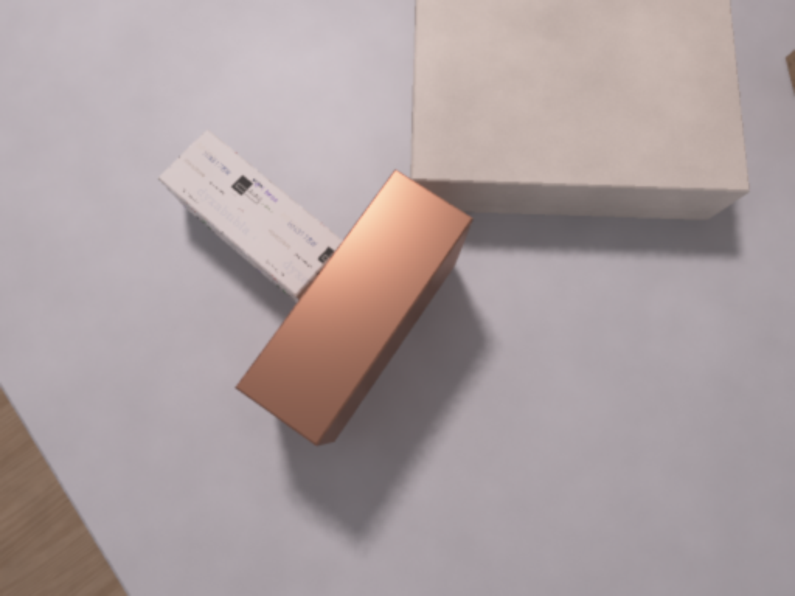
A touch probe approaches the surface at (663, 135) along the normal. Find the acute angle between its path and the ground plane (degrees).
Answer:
90°.
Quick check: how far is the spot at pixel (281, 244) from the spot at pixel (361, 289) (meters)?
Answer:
0.06 m.
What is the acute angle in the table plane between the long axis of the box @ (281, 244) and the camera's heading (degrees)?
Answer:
52°.
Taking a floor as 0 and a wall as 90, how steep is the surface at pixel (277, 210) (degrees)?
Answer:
0°.
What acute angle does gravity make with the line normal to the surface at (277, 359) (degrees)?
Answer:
0°.
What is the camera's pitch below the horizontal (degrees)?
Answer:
78°.
